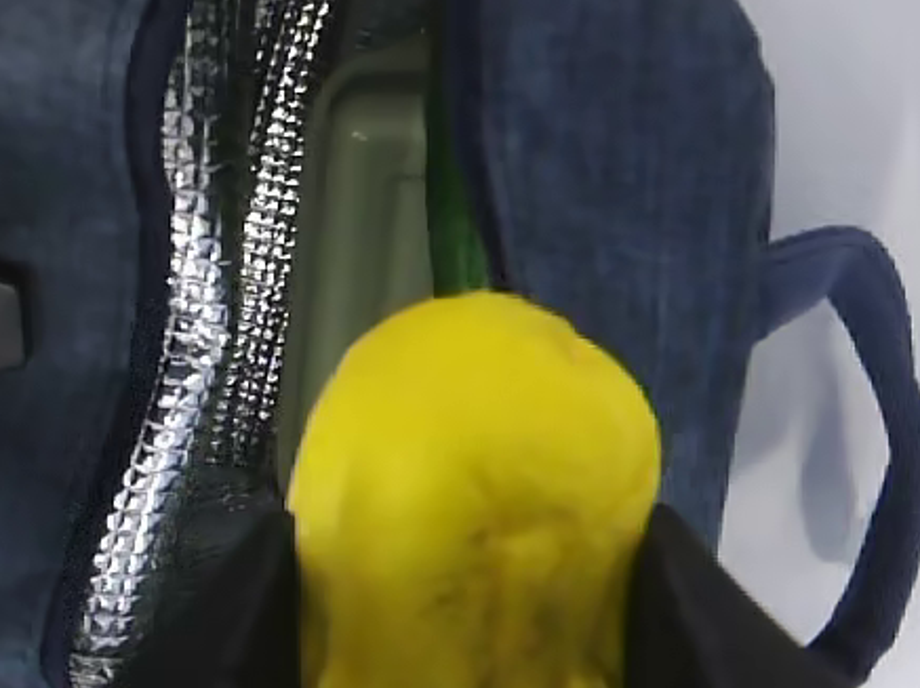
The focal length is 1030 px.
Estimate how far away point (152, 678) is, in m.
0.085
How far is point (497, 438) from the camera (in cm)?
10.3
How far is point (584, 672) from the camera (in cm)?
10.8
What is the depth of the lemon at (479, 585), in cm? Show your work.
Physical size ≈ 3.4 cm
Edge pixels: (300, 559), (623, 606)
Apparent size = √((623 - 300)² + (606 - 559)²) = 326 px
Depth = focal length × physical size / apparent size = 1030 × 3.4 / 326 = 10.7 cm
